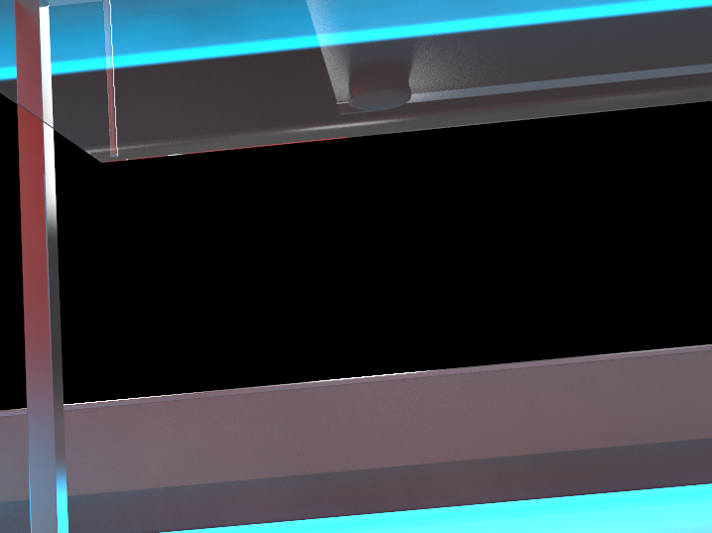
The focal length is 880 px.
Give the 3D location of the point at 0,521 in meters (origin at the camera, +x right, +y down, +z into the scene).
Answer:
(-0.68, 0.49, 1.72)

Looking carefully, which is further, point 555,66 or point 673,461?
point 673,461

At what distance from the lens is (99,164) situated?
2427 mm

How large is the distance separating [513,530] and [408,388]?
0.96 ft

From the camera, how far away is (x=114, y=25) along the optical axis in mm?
560

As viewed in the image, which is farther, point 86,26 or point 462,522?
point 462,522

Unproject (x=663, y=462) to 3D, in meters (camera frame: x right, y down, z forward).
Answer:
(0.58, 0.37, 1.64)

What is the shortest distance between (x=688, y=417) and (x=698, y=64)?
0.89 meters

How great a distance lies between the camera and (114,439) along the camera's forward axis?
1522 millimetres

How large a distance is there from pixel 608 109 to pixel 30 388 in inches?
23.7

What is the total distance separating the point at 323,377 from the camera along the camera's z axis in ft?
7.57

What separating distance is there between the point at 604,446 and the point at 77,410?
2.94 ft

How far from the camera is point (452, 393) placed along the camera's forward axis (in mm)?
1489

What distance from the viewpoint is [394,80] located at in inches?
27.7

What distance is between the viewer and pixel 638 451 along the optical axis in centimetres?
165

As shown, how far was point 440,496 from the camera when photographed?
1.66 metres

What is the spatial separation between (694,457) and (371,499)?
2.00 ft

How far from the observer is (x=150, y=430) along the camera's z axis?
1518mm

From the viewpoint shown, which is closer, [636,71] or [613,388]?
[636,71]

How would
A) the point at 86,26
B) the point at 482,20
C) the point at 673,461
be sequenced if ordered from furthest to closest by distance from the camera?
the point at 673,461 → the point at 482,20 → the point at 86,26

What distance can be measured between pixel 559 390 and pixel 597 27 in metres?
0.95

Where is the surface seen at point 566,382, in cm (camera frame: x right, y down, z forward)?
(35, 20, 148)

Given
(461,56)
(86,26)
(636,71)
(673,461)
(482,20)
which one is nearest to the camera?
(86,26)
